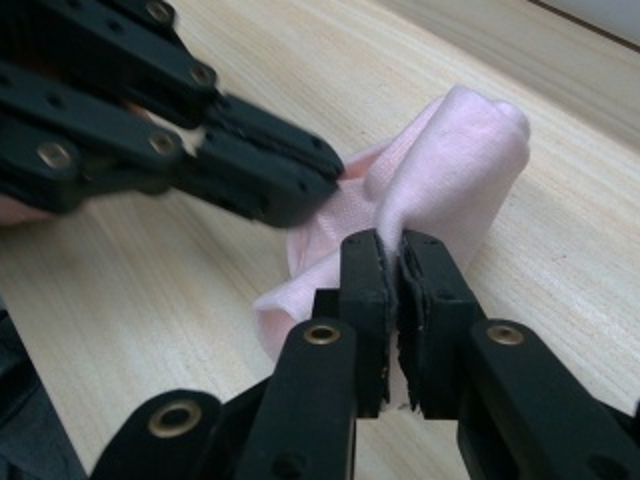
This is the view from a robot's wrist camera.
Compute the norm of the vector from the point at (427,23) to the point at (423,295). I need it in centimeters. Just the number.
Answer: 17.4
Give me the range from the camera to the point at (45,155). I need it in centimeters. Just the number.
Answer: 9.7
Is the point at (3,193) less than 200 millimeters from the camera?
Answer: Yep
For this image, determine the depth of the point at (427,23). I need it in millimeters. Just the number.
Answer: 201
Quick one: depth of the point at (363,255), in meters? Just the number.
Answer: 0.084
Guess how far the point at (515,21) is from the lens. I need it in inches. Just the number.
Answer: 7.5
